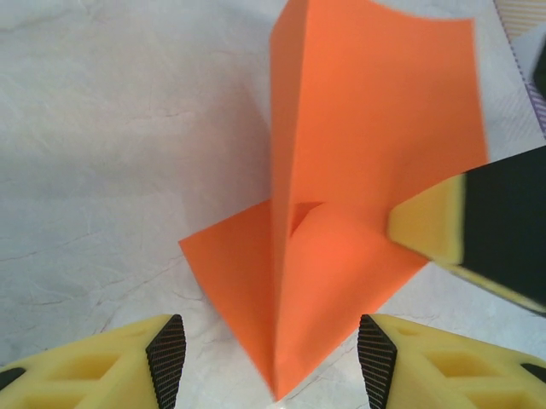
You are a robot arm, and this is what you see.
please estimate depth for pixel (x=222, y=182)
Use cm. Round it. Approximately 20 cm.
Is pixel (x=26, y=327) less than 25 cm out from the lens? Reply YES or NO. YES.
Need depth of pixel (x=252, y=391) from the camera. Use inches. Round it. Approximately 7 in.
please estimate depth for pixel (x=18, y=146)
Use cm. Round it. Approximately 15 cm.
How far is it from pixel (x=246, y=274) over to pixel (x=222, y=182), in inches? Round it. Approximately 2 in.
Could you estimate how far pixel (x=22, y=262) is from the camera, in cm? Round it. Approximately 14 cm.
